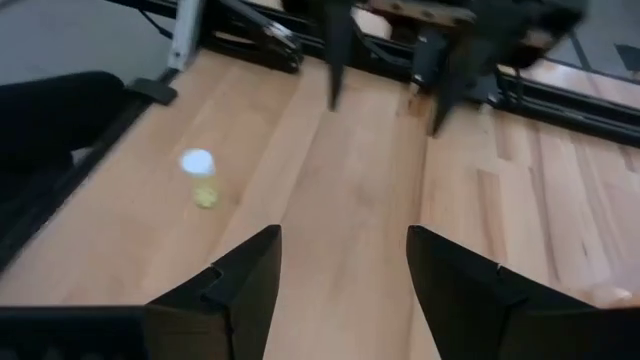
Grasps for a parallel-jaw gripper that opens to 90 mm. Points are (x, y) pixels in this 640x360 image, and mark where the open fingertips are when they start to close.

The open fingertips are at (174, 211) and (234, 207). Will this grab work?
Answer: No

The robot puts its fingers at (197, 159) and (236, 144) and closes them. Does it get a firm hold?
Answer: No

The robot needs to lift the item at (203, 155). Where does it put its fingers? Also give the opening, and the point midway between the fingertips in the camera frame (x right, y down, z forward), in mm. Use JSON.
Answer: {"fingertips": [[176, 187], [227, 176]], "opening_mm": 46, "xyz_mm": [-107, 0, 301]}

